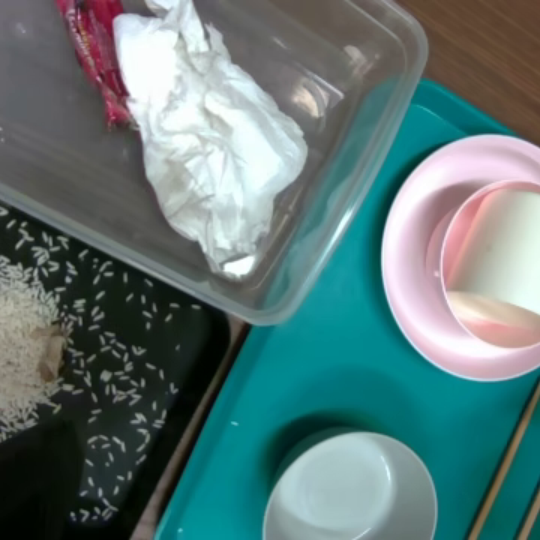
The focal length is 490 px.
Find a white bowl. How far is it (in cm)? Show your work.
Pixel: (353, 492)
Edge pixels: (276, 485), (432, 485)
Span in pixels = 432 - 276 = 156 px
True span ≈ 11.3 cm
Depth = focal length × true span / span in pixels = 490 × 11.3 / 156 = 35.5 cm
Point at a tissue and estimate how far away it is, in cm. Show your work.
Pixel: (227, 150)
Edge pixels: (114, 33), (271, 219)
Span in pixels = √((271 - 114)² + (219 - 33)²) = 243 px
True span ≈ 14.0 cm
Depth = focal length × true span / span in pixels = 490 × 14.0 / 243 = 28.2 cm
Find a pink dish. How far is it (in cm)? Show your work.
Pixel: (483, 159)
Edge pixels: (489, 135), (489, 380)
Span in pixels = 380 - 135 = 245 px
True span ≈ 18.8 cm
Depth = focal length × true span / span in pixels = 490 × 18.8 / 245 = 37.6 cm
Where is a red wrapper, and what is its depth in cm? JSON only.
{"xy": [93, 30], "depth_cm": 27.6}
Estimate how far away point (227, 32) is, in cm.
33.2
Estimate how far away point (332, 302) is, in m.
0.360
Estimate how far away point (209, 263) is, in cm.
31.3
